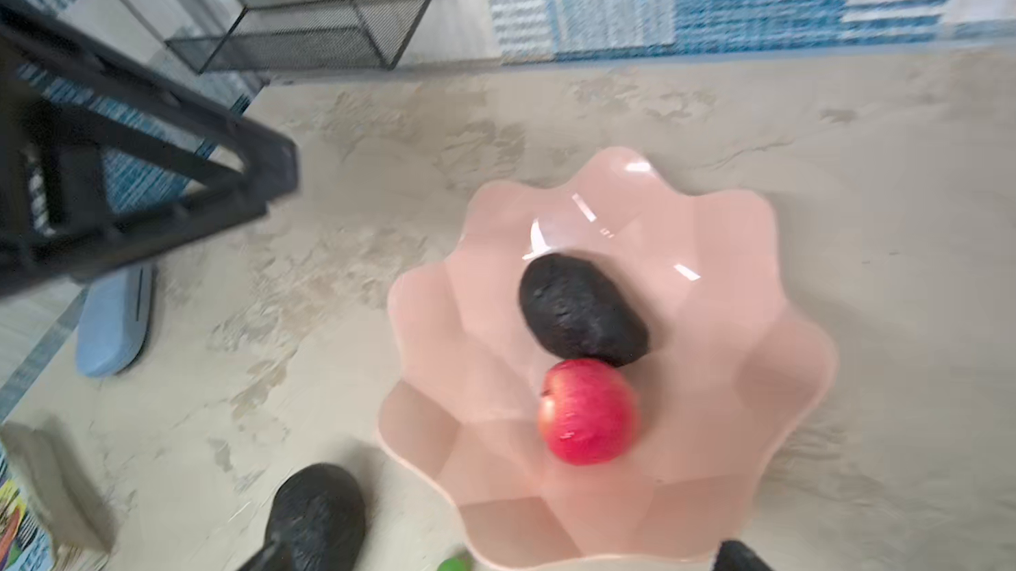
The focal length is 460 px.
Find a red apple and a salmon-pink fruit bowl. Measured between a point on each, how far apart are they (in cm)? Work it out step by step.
Red apple: at (586, 408), depth ~ 24.2 cm
Salmon-pink fruit bowl: at (732, 376), depth ~ 26.4 cm
Gap in the image plane ~ 8.8 cm
Depth gap = 26.4 - 24.2 = 2.2 cm
Distance = sqrt(gap in the image plane**2 + depth gap**2) = sqrt(8.8**2 + 2.2**2) = 9.1 cm
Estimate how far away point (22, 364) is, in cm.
56.1
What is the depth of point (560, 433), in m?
0.244
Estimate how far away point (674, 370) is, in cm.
29.1
